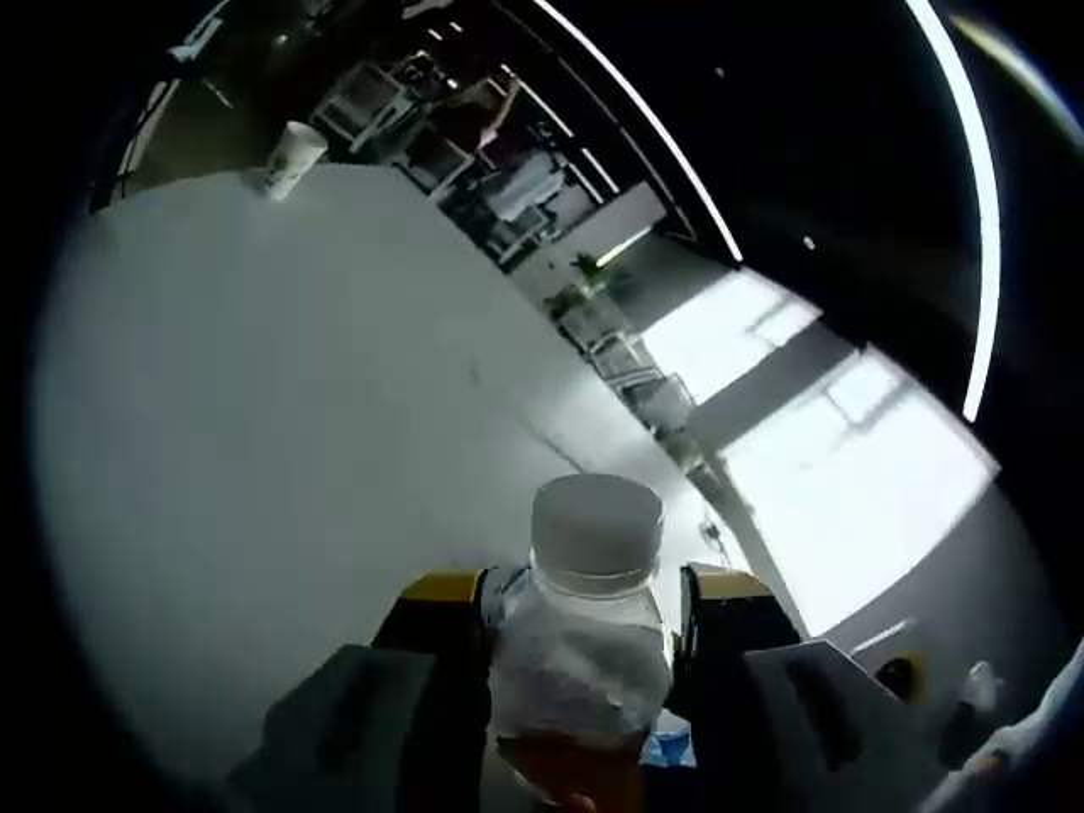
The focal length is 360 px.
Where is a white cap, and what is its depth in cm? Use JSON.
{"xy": [597, 524], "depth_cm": 9.0}
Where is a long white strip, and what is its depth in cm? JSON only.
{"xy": [708, 204], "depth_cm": 376.2}
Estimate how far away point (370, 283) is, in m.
0.359
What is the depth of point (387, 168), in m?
0.651
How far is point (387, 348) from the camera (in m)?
0.331
